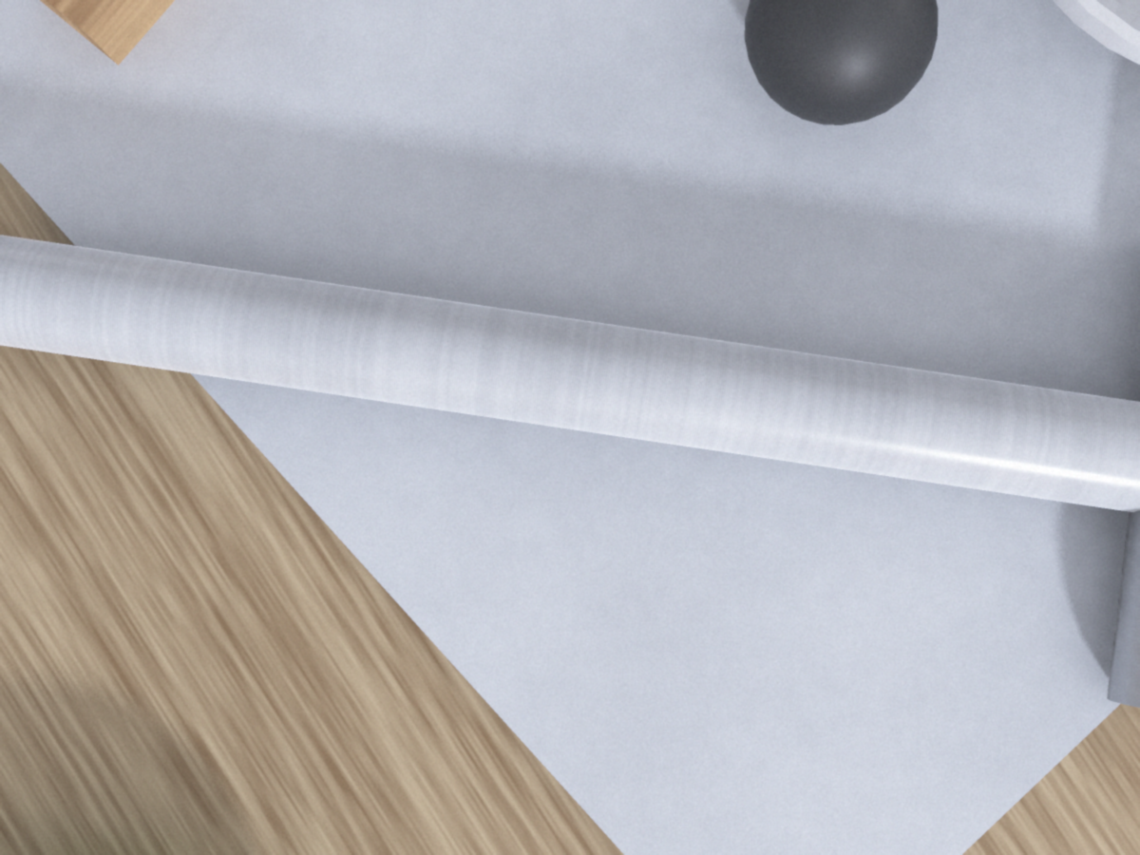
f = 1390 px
what depth is the surface at <1087, 626> at
32.5 cm
how far is it the surface at <756, 356> to the surface at <1087, 626>
10.2 cm
For the log: distance between the surface at <456, 112> and the surface at <336, 326>?
6.5 cm
Can you tell how far the surface at <456, 112> is from the camera?
33.4 cm
How far does the camera sit from the surface at <756, 356>?
30.7 cm
Estimate the distance that separates the surface at <586, 219> and the surface at <209, 287>.
8.9 cm
The surface at <336, 326> — depth?
30.4 cm
Depth estimate for the surface at <586, 219>, please.
33.2 cm
